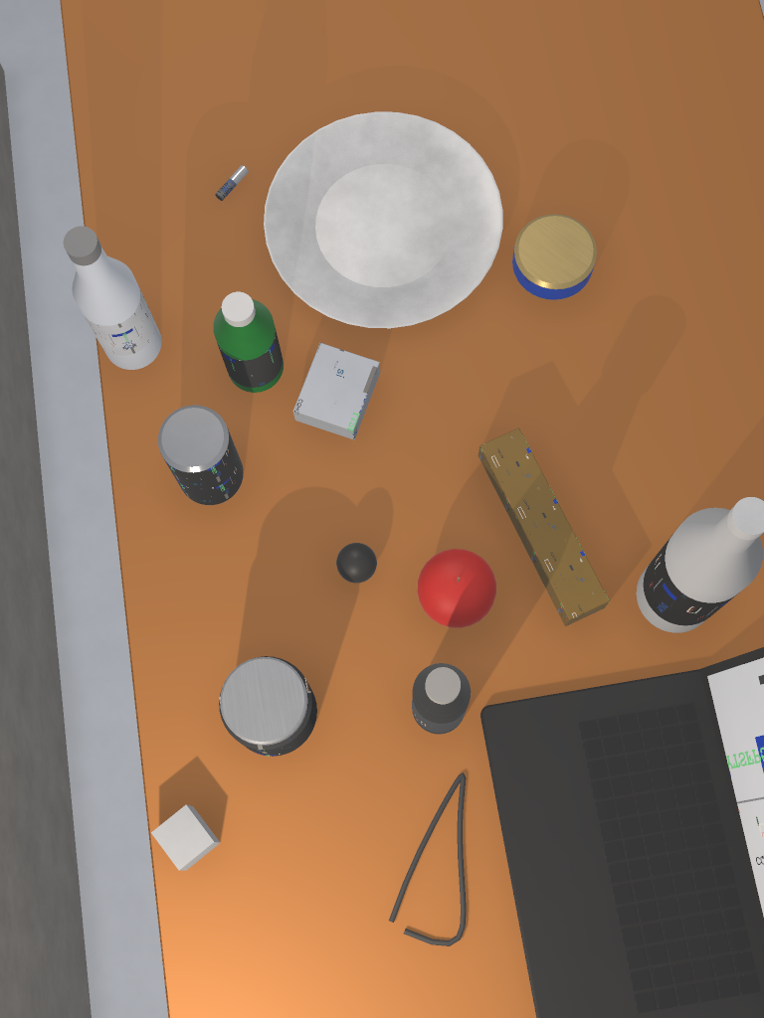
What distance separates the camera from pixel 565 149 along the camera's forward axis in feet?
4.688

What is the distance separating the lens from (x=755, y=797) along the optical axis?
119.9cm

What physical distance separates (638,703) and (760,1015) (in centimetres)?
29.5

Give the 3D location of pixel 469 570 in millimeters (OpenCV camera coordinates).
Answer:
(82, 57, 1238)

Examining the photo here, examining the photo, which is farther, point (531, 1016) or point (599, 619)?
point (599, 619)

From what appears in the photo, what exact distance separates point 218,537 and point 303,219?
356mm

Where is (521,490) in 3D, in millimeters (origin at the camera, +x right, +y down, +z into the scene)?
(137, -18, 1291)

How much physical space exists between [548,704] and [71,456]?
1.242 m

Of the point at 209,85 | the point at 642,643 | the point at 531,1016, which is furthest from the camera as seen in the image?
the point at 209,85

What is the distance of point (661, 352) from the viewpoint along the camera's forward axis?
4.478 ft

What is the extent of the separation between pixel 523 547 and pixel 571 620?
0.092m

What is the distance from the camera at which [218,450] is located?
47.91 inches

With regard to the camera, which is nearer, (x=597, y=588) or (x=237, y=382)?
(x=597, y=588)

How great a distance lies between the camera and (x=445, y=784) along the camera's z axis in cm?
125.3

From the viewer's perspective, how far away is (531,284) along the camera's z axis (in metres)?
1.361

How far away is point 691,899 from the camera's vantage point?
3.968 feet

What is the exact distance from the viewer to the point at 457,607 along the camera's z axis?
1234 millimetres
